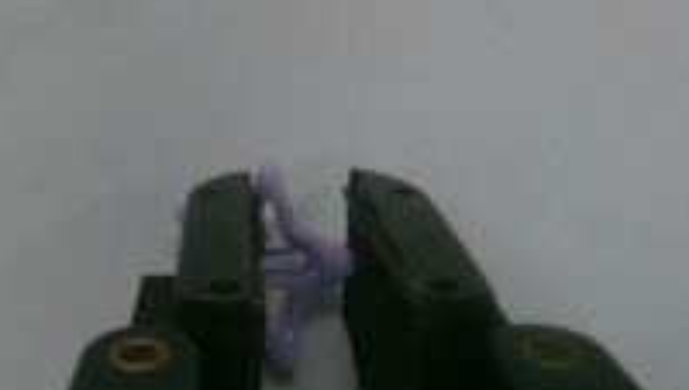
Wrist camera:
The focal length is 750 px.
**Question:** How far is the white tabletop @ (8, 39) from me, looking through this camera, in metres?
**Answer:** 0.131 metres

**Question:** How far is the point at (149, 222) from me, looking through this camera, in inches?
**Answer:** 4.7 inches

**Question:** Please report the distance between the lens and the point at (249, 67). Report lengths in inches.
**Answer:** 5.2 inches

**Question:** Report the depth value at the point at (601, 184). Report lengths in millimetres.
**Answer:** 126 millimetres

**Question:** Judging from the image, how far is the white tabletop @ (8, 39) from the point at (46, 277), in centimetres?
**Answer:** 4.7 centimetres

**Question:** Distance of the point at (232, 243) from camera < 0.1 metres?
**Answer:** Yes

